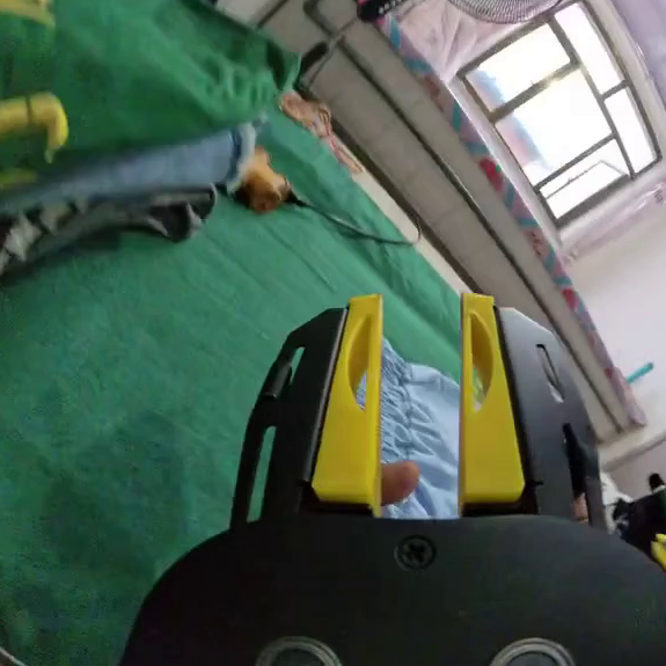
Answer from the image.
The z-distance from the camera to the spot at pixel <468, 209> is 1.31 m.
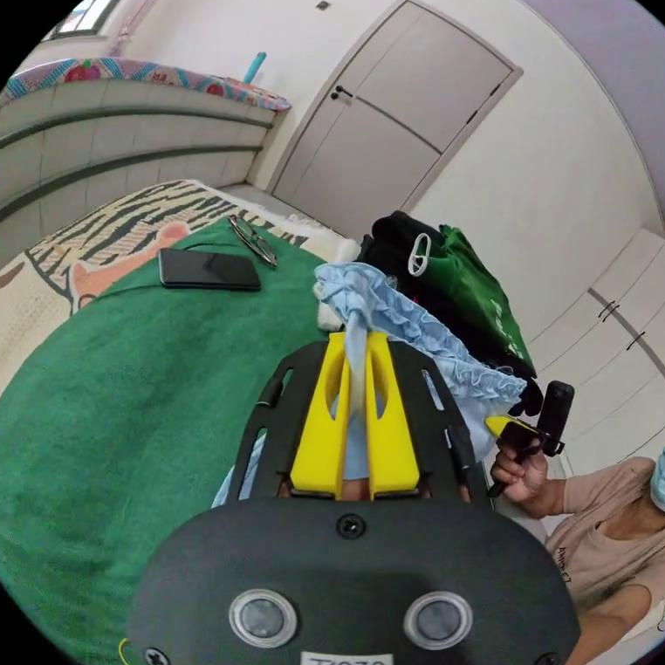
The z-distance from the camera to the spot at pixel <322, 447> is 0.07 m.
